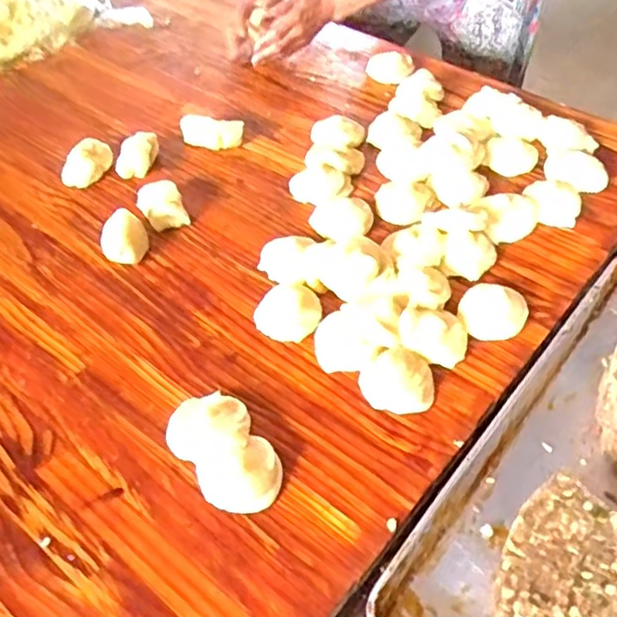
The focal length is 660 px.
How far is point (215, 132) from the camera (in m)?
1.040
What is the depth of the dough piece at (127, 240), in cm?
88.2
